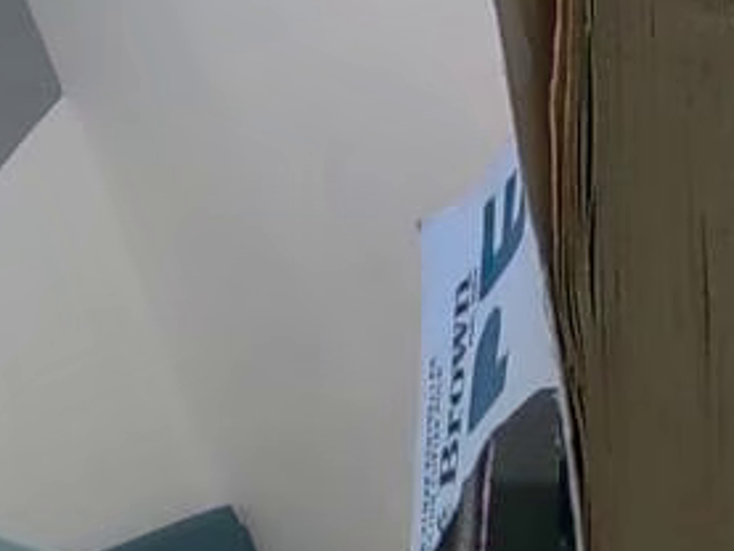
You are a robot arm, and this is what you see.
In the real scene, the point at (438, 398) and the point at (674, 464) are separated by 0.128 m, point to point.
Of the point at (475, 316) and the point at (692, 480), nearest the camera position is the point at (692, 480).
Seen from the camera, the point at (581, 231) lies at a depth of 0.067 m.
